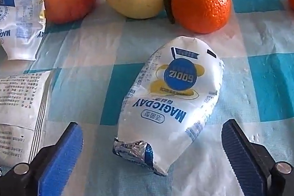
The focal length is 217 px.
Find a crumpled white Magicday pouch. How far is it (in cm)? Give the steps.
Pixel: (173, 98)
Endpoints: (133, 81), (205, 124)
Apparent size = sqrt((205 - 133)**2 + (124 - 81)**2) = 84 px
True size ~ 5.4 cm
Distance = focal length * true size / apparent size = 217 * 5.4 / 84 = 14.0 cm
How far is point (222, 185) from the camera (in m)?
0.105
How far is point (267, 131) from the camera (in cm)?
11.9
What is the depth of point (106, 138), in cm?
14.1
